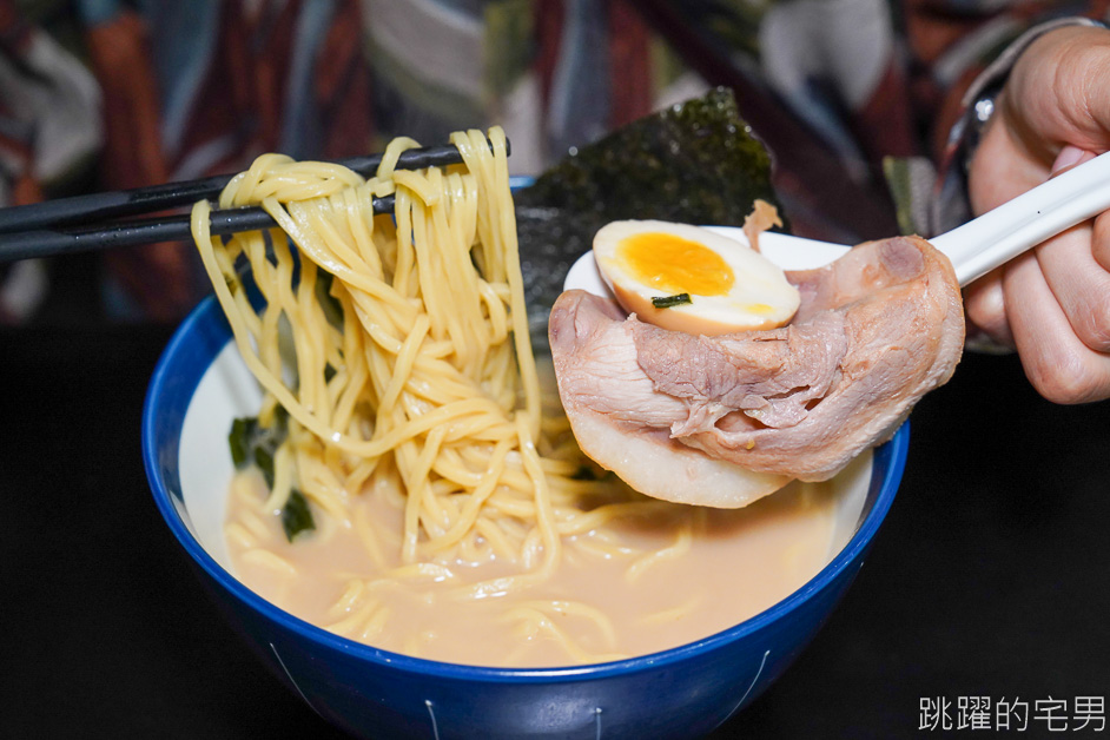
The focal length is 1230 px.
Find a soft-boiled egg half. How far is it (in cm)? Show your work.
Position in the image: (691, 277)
Opposite edges: (594, 251), (797, 308)
Size in the image = sqrt((797 - 594)^2 + (308 - 251)^2) = 211 px
Actual size ≈ 5.7 cm
Depth = focal length * actual size / size in the image = 1230 * 5.7 / 211 = 33.2 cm
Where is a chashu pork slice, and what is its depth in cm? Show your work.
Position in the image: (761, 378)
Opposite edges: (574, 428), (963, 325)
Size in the image = sqrt((963 - 574)^2 + (428 - 325)^2) = 402 px
Actual size ≈ 10.2 cm
Depth = focal length * actual size / size in the image = 1230 * 10.2 / 402 = 31.2 cm
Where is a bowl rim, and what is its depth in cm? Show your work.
Position in the image: (436, 667)
Opposite edges: (147, 473), (831, 585)
Size in the image = sqrt((831 - 147)^2 + (585 - 473)^2) = 693 px
Actual size ≈ 16.4 cm
Depth = focal length * actual size / size in the image = 1230 * 16.4 / 693 = 29.1 cm
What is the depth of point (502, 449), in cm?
36.1
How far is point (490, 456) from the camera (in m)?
0.364
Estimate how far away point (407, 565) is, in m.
0.348
